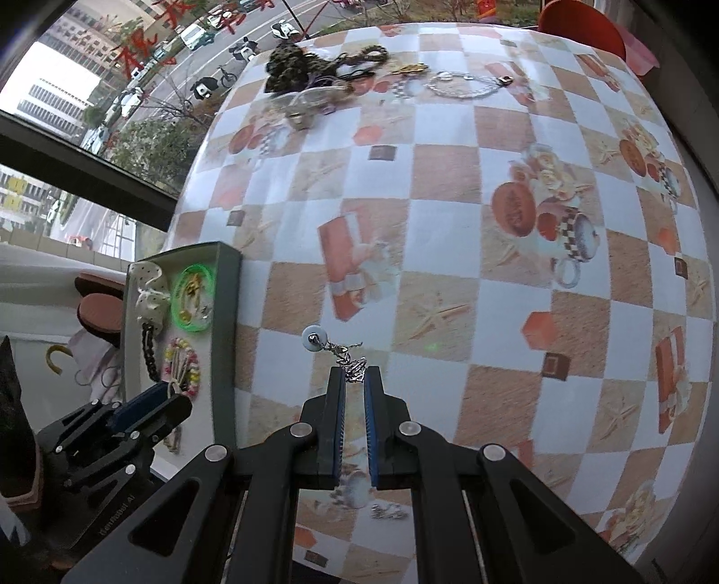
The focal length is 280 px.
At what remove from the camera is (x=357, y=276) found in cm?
23.5

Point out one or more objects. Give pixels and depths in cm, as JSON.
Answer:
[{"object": "tray", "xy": [225, 323], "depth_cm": 25.2}, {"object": "white bead", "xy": [314, 338], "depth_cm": 13.1}]

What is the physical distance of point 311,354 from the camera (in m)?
0.238

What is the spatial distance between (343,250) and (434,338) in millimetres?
109

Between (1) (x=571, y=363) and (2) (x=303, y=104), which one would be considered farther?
(2) (x=303, y=104)

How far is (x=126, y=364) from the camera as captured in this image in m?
0.297

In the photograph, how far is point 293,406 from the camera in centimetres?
23.7

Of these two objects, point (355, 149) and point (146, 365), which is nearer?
point (355, 149)

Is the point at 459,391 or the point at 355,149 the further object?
the point at 355,149

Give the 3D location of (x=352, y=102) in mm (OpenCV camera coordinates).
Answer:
(0, -247, 267)

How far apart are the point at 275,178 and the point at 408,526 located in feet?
1.248

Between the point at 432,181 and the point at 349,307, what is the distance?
0.446 ft

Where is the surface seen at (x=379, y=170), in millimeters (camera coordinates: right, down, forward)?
(26, -131, 242)

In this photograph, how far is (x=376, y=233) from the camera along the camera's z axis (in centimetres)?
23.4

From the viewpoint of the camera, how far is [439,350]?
0.205m

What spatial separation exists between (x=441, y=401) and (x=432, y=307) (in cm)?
7.4

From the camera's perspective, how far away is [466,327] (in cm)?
20.0

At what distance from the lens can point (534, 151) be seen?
194 mm
